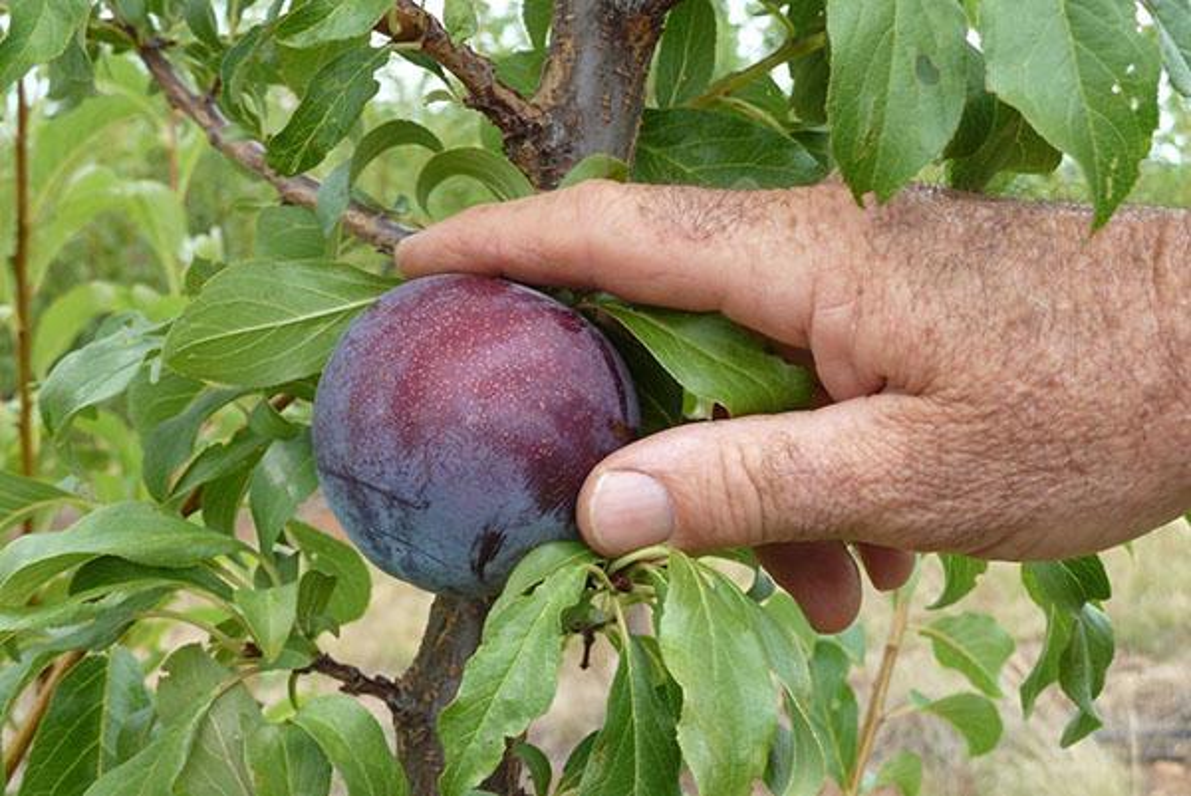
In the real scene, the plum at 465,429 and the green leaf at 268,322 are separated by 2.7 inches, point to point.
The green leaf at 268,322 has a depth from the camera of 21.3 inches.
From the lens, the plum at 465,429 is about 19.5 inches away.
The straight-line distance between the spot at pixel 2,62 and the spot at pixel 338,409 is 3.8 inches.
From the viewpoint of this photo, the spot at pixel 338,409 is 20.1 inches away.
Going straight from the spot at pixel 640,207 to the spot at pixel 344,447 covers 3.3 inches.
